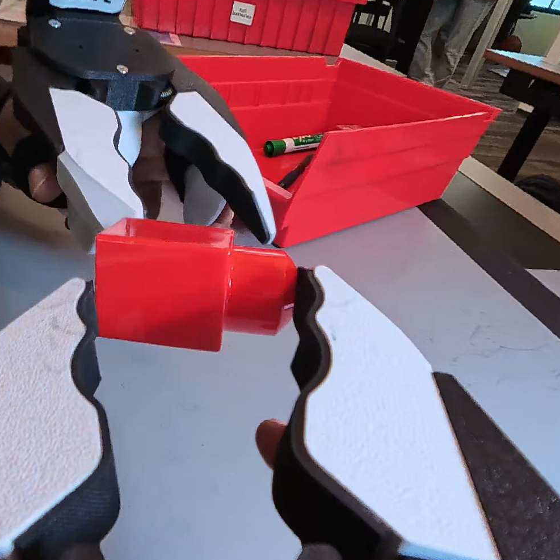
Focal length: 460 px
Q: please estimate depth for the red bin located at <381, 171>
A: Its depth is about 16.7 inches.
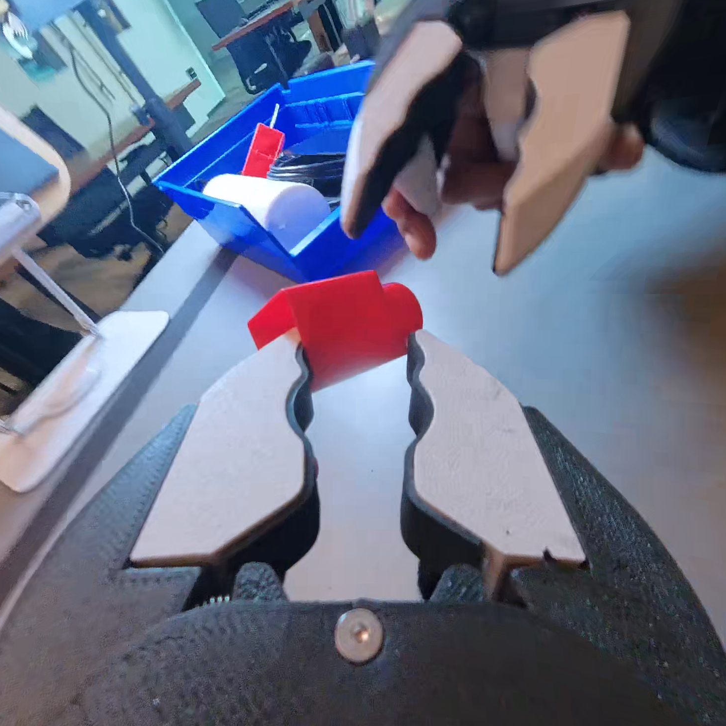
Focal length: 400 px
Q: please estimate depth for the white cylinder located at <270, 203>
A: Its depth is about 13.7 inches.
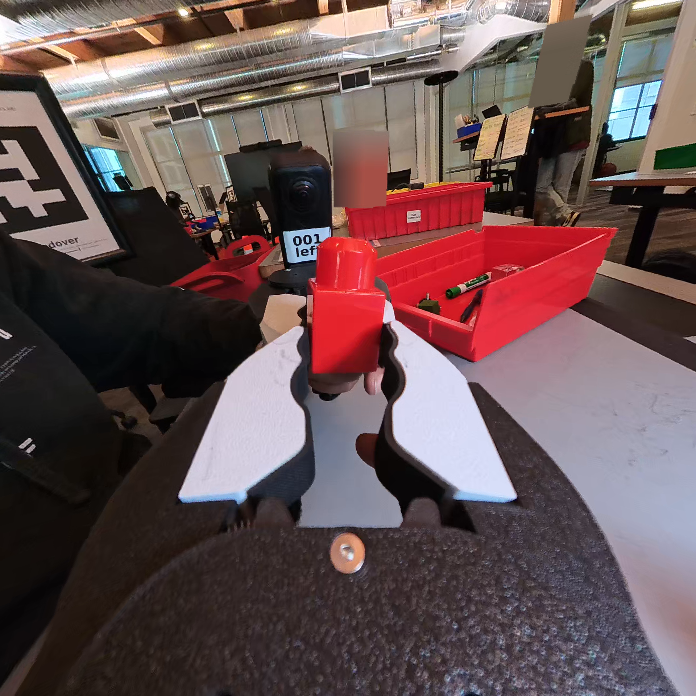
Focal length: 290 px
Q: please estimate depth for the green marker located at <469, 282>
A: Its depth is about 21.4 inches.
